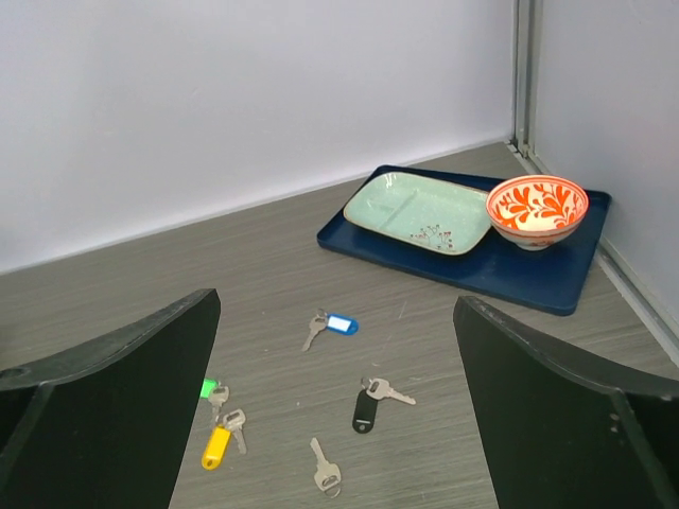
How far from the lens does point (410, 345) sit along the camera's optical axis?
1.546 ft

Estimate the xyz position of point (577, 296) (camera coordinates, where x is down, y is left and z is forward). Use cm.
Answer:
(4.6, -25.5, 44.5)

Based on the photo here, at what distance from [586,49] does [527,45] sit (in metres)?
0.155

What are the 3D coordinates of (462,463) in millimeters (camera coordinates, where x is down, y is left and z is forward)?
(189, -109, 370)

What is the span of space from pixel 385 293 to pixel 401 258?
58mm

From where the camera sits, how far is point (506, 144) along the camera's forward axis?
0.715 metres

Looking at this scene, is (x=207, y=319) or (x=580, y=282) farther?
(x=580, y=282)

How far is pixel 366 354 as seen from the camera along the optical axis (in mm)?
478

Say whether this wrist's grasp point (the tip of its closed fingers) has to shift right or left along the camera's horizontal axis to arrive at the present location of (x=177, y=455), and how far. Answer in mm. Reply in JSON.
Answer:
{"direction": "left", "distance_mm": 43}

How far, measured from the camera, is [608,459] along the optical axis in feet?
0.215

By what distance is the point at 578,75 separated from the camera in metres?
0.507

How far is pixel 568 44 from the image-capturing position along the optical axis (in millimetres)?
514

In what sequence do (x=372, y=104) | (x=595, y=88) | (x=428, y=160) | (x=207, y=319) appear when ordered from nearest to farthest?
1. (x=207, y=319)
2. (x=595, y=88)
3. (x=372, y=104)
4. (x=428, y=160)

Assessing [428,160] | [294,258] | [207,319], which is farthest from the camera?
[428,160]

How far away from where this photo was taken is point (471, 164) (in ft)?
2.275

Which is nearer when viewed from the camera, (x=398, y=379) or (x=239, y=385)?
(x=398, y=379)

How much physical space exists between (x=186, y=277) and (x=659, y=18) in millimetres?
654

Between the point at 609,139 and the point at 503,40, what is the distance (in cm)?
26.0

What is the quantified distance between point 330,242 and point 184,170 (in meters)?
0.318

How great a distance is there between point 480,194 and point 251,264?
1.160ft

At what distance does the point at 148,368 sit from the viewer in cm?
9.8

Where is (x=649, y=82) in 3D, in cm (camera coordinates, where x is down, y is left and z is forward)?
(-16.2, -29.1, 38.7)

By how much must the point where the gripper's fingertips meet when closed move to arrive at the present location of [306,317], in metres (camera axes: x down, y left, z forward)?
(0.065, 0.043, 0.391)

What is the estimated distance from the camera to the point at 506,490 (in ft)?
0.343

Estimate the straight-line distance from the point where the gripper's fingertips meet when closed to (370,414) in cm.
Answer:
31.1

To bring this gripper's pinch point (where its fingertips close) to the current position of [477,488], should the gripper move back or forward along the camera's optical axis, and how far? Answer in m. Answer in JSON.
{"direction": "forward", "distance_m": 0.204}

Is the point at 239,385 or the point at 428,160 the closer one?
the point at 239,385
